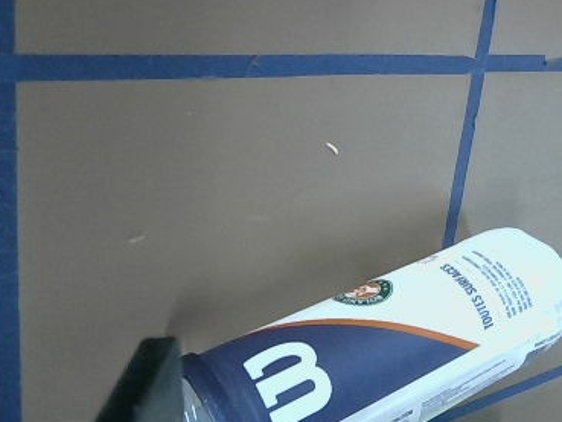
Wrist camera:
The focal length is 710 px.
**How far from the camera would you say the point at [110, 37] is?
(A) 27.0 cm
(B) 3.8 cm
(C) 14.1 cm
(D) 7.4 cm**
A

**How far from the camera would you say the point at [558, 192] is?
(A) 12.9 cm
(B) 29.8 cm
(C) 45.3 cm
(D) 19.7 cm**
C

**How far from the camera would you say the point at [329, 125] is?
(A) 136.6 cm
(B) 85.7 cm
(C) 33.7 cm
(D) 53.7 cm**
C

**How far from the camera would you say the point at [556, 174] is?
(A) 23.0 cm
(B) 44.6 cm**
B

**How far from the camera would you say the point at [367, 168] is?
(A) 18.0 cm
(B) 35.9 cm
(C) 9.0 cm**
B

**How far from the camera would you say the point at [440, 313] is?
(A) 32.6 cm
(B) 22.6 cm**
A

